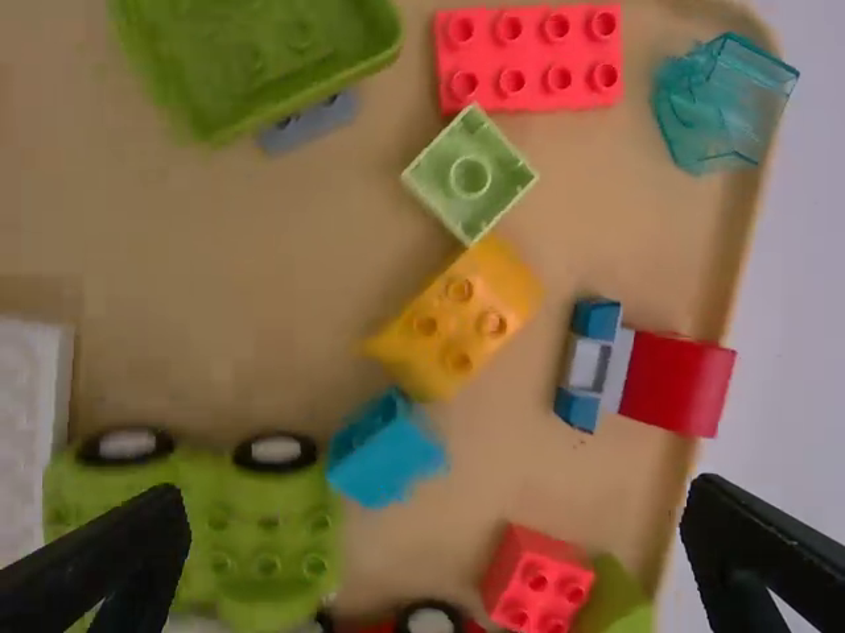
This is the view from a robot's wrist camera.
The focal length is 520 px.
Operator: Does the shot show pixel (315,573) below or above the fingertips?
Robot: below
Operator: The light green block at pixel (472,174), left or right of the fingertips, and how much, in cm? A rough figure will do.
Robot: right 1 centimeter
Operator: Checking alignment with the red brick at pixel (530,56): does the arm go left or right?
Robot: right
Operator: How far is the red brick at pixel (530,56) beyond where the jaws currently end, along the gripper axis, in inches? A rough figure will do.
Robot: 5 inches
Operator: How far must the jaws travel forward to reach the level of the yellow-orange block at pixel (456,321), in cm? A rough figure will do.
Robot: 9 centimeters
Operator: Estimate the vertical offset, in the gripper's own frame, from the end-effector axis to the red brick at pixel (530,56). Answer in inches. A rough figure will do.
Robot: up 3 inches
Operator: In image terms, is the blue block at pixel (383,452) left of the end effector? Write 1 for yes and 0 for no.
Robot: 1
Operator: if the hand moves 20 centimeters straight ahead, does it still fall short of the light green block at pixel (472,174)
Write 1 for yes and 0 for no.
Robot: 0
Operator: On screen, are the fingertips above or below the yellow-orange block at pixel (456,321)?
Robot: below
